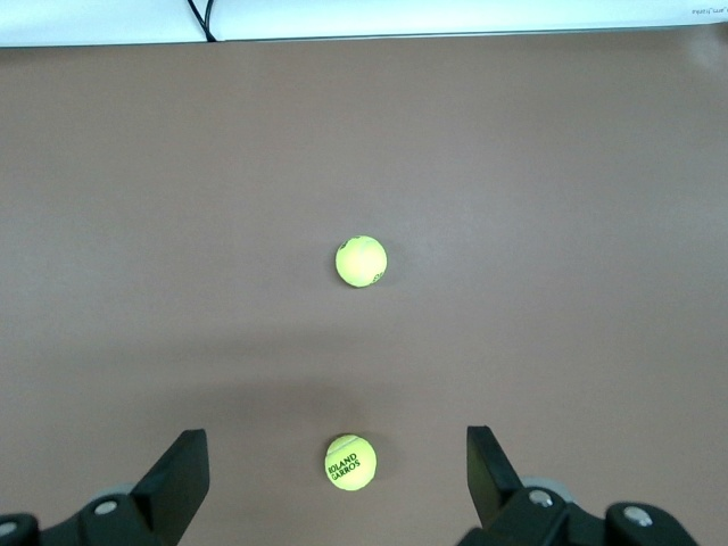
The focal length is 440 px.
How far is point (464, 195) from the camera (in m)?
0.622
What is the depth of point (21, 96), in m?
0.606
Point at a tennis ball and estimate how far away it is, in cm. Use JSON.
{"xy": [349, 455], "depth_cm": 55.5}
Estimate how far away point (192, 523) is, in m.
0.603
